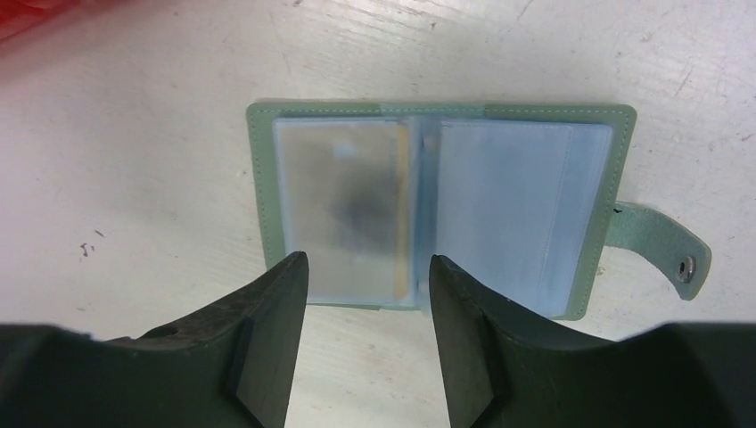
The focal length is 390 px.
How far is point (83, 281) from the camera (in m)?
0.22
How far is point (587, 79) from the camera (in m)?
0.15
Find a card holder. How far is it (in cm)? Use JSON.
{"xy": [398, 183], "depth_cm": 17.2}
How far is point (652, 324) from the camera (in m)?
0.19
